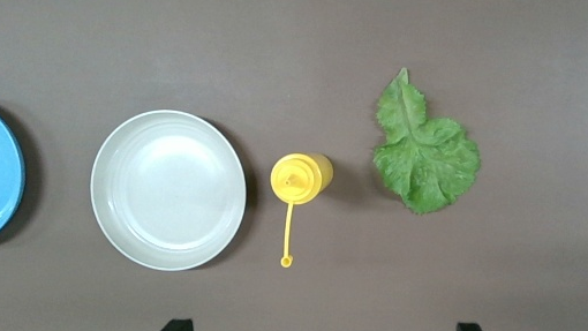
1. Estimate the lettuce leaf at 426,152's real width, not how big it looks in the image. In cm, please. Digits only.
14.5
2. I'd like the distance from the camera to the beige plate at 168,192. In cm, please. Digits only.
56.4
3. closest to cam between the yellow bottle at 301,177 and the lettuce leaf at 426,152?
yellow bottle
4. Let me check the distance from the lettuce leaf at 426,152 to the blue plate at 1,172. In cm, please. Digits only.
55.1
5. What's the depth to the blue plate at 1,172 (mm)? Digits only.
579
